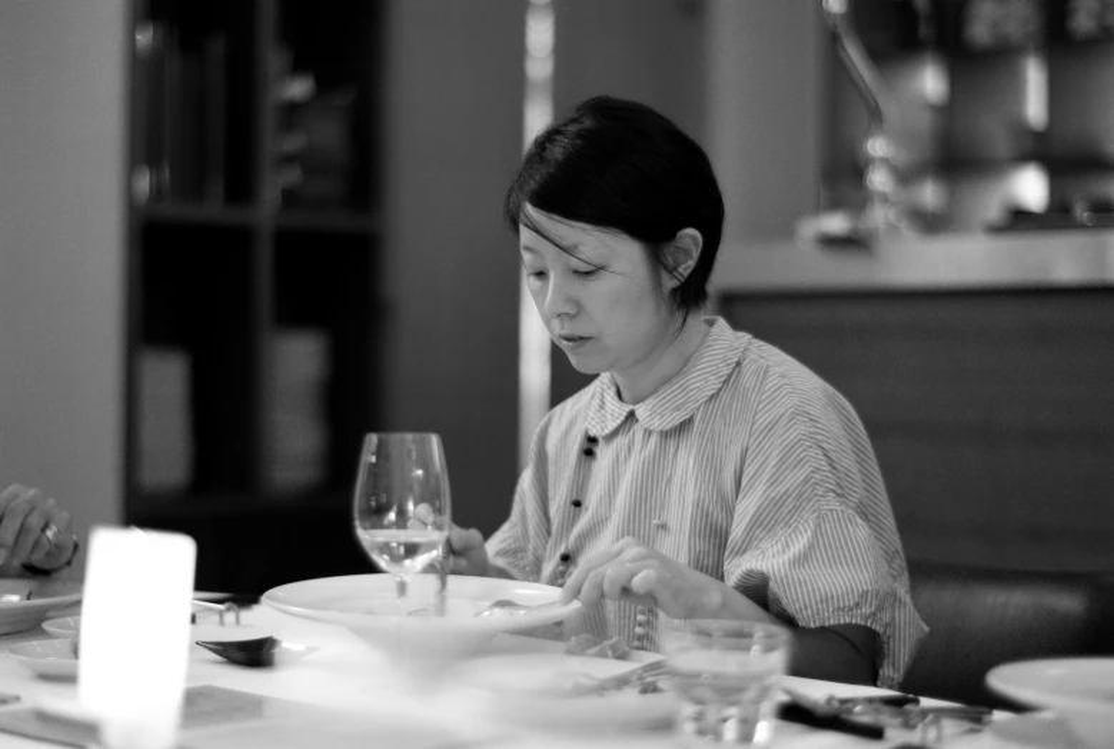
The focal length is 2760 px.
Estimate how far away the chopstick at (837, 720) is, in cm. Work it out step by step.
Edges: (778, 707), (884, 735)
Real size ≈ 8.2 cm
Size in pixels = sqrt((884 - 778)^2 + (735 - 707)^2) = 110 px
Distance = focal length * real size / size in pixels = 2760 * 8.2 / 110 = 205.7 cm
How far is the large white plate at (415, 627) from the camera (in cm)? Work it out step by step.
Edges: (261, 599), (582, 607)
Real size ≈ 27.0 cm
Size in pixels = sqrt((582 - 261)^2 + (607 - 599)^2) = 321 px
Distance = focal length * real size / size in pixels = 2760 * 27.0 / 321 = 232.1 cm
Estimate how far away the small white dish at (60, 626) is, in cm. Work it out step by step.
Edges: (41, 627), (80, 621)
Real size ≈ 3.4 cm
Size in pixels = sqrt((80 - 41)^2 + (627 - 621)^2) = 39 px
Distance = focal length * real size / size in pixels = 2760 * 3.4 / 39 = 240.6 cm
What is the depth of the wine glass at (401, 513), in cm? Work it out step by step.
Edges: (400, 432), (400, 601)
Real size ≈ 14.1 cm
Size in pixels = 601 - 432 = 169 px
Distance = focal length * real size / size in pixels = 2760 * 14.1 / 169 = 230.3 cm
